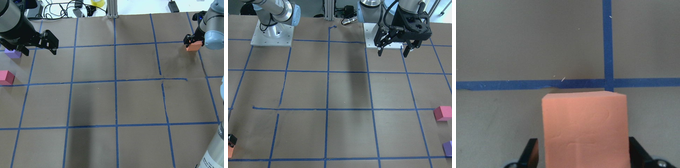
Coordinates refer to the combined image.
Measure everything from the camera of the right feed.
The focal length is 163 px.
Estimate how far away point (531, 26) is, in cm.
17.1
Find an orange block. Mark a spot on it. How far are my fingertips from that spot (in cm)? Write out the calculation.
Where the fingertips would meet: pixel (580, 143), depth ≈ 16.0 cm
Orange block: pixel (585, 128), depth ≈ 11.5 cm
Forward = object depth - fingertip depth = 11.5 - 16.0 = -4.5 cm
Right of the fingertips ≈ 0.0 cm
Down from the fingertips ≈ -2.7 cm
Total distance = √(forward² + right² + down²) = √((-4.5)² + 0.0² + (-2.7)²) = 5.2 cm
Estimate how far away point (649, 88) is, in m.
0.180
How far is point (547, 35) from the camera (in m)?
0.172
